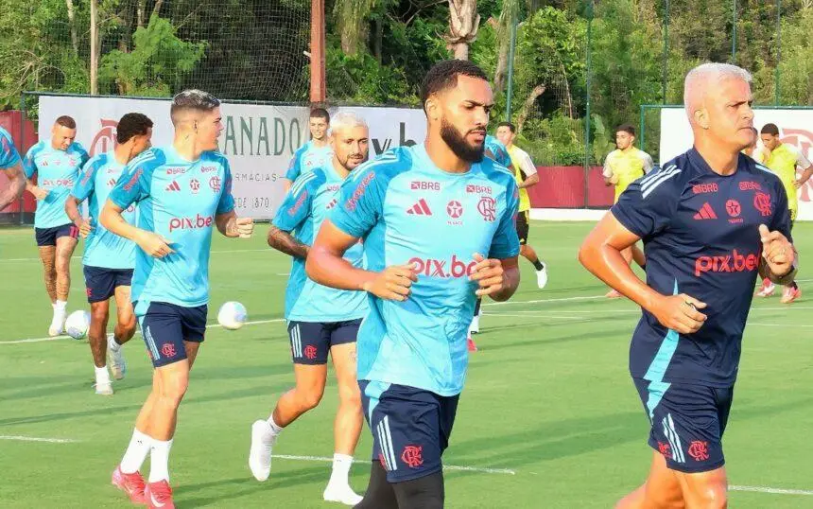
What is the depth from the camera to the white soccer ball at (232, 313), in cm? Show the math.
Opposite edges: (217, 315), (247, 315)
True span across the view ≈ 20.2 cm
Span in pixels = 247 - 217 = 30 px
Focal length ≈ 1530 px
Distance = focal length * true span / span in pixels = 1530 * 20.2 / 30 = 1030.2 cm
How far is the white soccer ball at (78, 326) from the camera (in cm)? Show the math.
Opposite edges: (77, 310), (77, 339)
True span across the view ≈ 24.8 cm
Span in pixels = 339 - 310 = 29 px
Distance = focal length * true span / span in pixels = 1530 * 24.8 / 29 = 1308.4 cm
